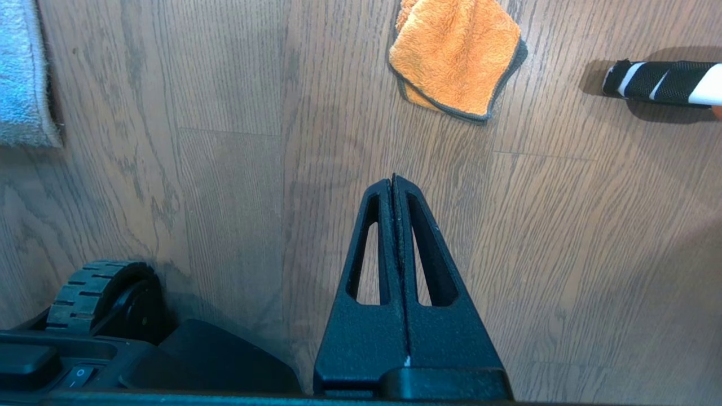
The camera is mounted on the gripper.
A string stretched from the point at <511, 323> to the point at <366, 132> would measure 0.351 metres.
In this image, the point at <274, 250> is behind the point at <366, 106> by roughly 0.072 metres.
The point at <366, 132> has a depth from the camera of 0.432 metres.
The depth of the point at <622, 38> is 0.388 metres.
The distance from the camera to the point at <122, 135> comes out to 0.446 metres.
As the crow flies, the point at <309, 301> to the point at <366, 106> is 0.283 metres.
The depth of the point at <511, 323> is 0.527 metres.
